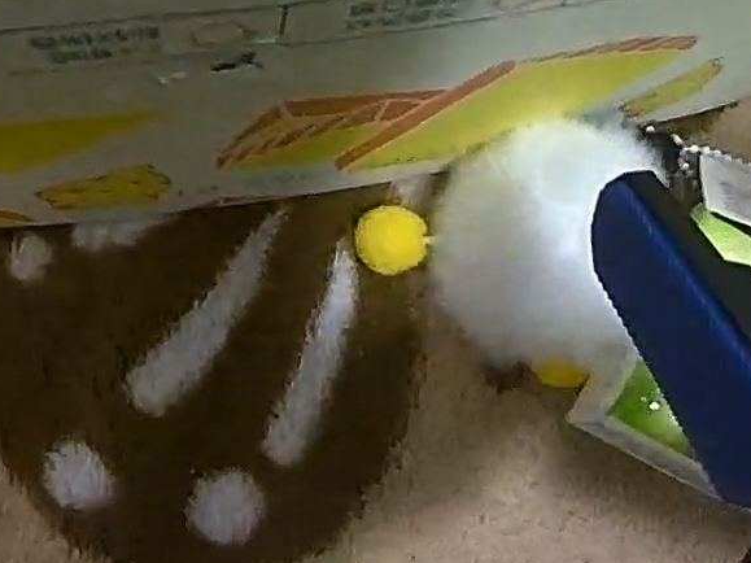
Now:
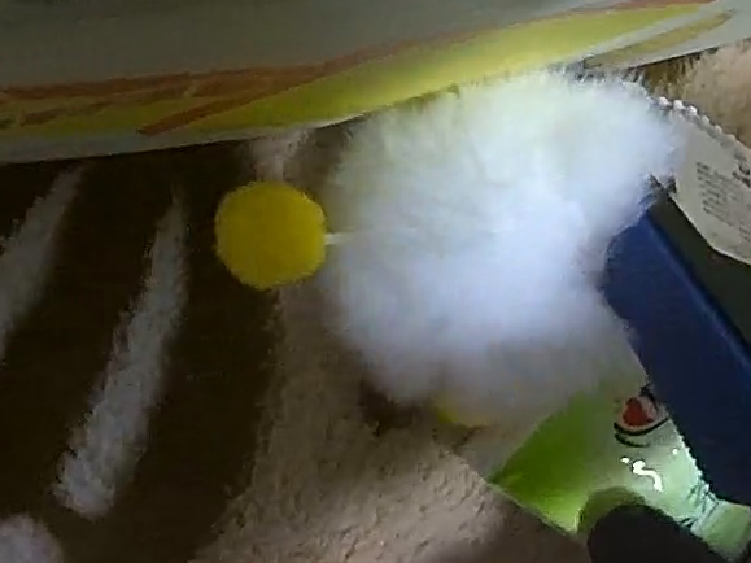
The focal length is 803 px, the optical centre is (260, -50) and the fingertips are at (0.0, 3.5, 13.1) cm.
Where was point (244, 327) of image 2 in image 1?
[397, 316]
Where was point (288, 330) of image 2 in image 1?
[429, 317]
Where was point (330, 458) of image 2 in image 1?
[464, 413]
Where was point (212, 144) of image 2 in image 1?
[371, 189]
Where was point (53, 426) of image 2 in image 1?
[262, 395]
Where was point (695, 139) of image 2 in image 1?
[717, 167]
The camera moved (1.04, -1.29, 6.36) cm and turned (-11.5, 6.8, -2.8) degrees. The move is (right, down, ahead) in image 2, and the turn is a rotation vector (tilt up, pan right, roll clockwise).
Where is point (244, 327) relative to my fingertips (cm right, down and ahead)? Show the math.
In image 1: (397, 316)
Lens distortion: large, but it has little effect on this depth
Without the rotation = (397, 316) rotated by (11.5, -6.8, 2.8) degrees = (282, 136)
Disparity in y = 136 - 327 = -191 px
Pixels from centre = 136 - (-50) = 186 px
Depth = (focal length * move down - pixels from centre * move ahead) / disparity = (803 * (-1.29) - 186 * 6.36) / (-191) = (-1035.87 - 1182.96) / (-191) = -2218.83 / (-191) = 11.6 cm
Right of the camera ~ -0.3 cm
Down from the camera ~ 5.9 cm
Offset = (right, down, depth) - fingertips = (-0.3, 5.9, 11.6) - (0.0, 3.5, 13.1) = (-0.3, 2.4, -1.5) cm
Between the fingers? no
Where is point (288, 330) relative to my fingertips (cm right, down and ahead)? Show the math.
In image 1: (429, 317)
Lens distortion: large, but it has little effect on this depth
Without the rotation = (429, 317) rotated by (11.5, -6.8, 2.8) degrees = (311, 137)
Disparity in y = 137 - 330 = -193 px
Pixels from centre = 137 - (-50) = 187 px
Depth = (focal length * move down - pixels from centre * move ahead) / disparity = (803 * (-1.29) - 187 * 6.36) / (-193) = (-1035.87 - 1189.32) / (-193) = -2225.19 / (-193) = 11.5 cm
Right of the camera ~ 0.4 cm
Down from the camera ~ 5.9 cm
Offset = (right, down, depth) - fingertips = (0.4, 5.9, 11.5) - (0.0, 3.5, 13.1) = (0.4, 2.4, -1.6) cm
Between the fingers? no
